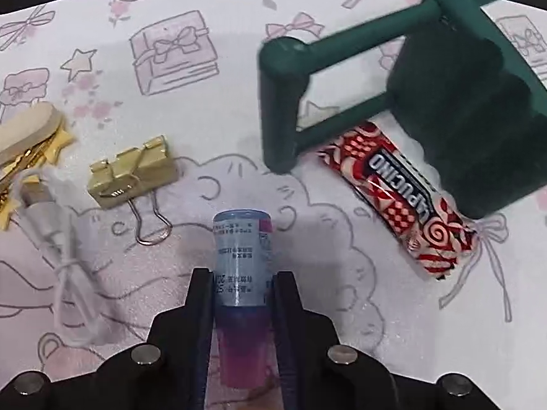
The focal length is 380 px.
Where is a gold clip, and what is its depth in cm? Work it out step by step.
Pixel: (138, 171)
Endpoints: (121, 152), (159, 242)
Span in pixels = √((159 − 121)² + (242 − 152)²) = 98 px
True span ≈ 3.7 cm
Distance = focal length × true span ÷ span in pixels = 380 × 3.7 ÷ 98 = 14.3 cm
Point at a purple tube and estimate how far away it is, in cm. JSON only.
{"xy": [241, 232], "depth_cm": 11.5}
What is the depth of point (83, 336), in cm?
12.8
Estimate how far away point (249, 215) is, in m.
0.119
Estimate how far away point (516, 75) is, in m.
0.075
